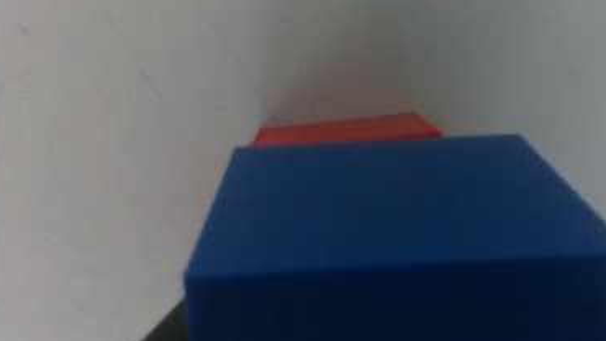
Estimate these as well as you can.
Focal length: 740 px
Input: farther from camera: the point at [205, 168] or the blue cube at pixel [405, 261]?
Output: point at [205, 168]
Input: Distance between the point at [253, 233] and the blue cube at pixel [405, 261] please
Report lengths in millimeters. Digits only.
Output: 24
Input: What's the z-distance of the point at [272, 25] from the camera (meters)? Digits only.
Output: 0.224
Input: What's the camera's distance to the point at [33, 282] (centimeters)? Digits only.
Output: 23.9
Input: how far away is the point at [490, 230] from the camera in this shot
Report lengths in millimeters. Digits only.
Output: 99
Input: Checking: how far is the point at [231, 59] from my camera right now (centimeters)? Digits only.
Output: 22.5
